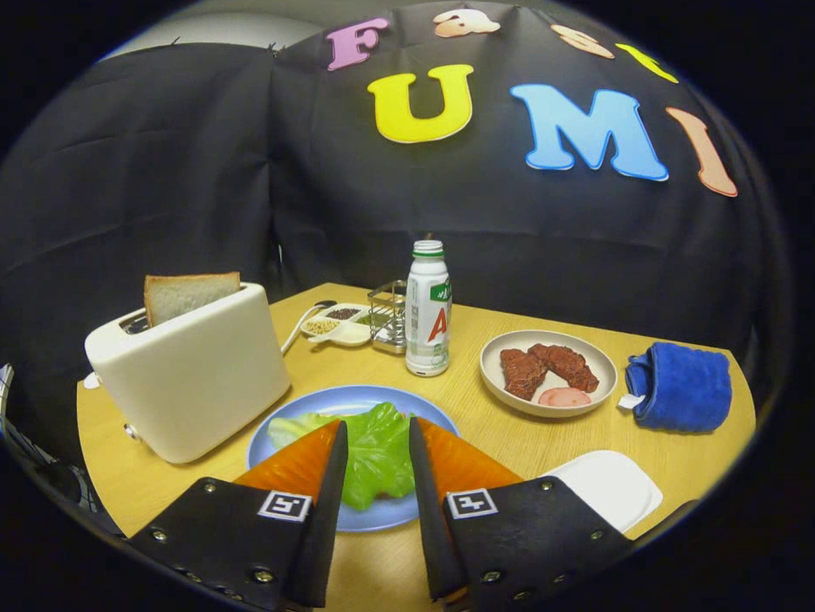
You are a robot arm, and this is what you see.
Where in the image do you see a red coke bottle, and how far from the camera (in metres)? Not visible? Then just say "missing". missing
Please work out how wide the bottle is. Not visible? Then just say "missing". Somewhere near 0.059 metres.
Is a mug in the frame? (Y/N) N
